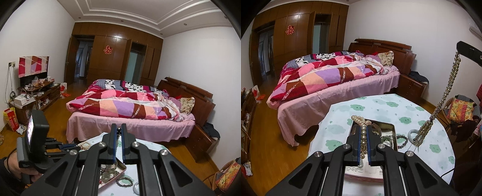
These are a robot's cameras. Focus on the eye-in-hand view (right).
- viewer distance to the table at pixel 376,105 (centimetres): 46
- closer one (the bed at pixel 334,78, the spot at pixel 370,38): bed at pixel 334,78
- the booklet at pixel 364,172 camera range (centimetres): 20
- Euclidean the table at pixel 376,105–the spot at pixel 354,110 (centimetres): 12
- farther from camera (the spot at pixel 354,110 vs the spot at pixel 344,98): spot at pixel 344,98
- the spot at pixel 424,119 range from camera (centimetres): 41
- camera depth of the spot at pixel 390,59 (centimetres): 164
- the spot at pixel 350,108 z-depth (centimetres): 42
